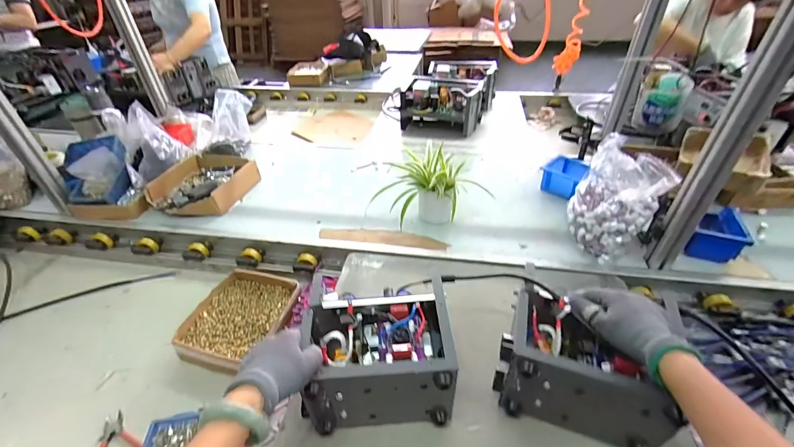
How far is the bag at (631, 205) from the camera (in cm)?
77.4
